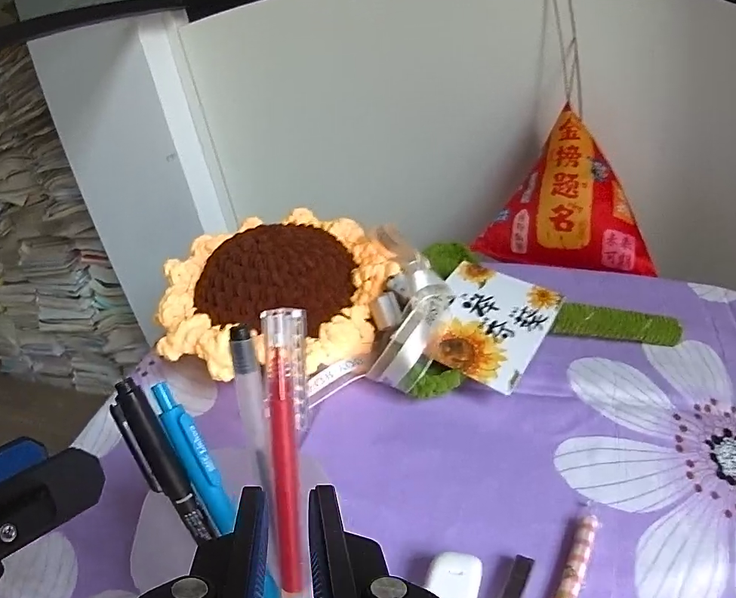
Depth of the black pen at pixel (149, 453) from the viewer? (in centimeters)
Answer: about 14.0 centimeters
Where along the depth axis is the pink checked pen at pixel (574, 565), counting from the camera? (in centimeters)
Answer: about 18.1 centimeters
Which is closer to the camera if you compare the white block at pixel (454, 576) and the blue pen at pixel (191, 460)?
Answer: the blue pen
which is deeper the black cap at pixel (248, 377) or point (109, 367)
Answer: point (109, 367)
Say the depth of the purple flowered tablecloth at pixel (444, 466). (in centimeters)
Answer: about 25.3 centimeters
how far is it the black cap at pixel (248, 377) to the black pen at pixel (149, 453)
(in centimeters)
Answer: about 4.4 centimeters
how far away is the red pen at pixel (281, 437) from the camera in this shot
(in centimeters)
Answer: about 15.0 centimeters
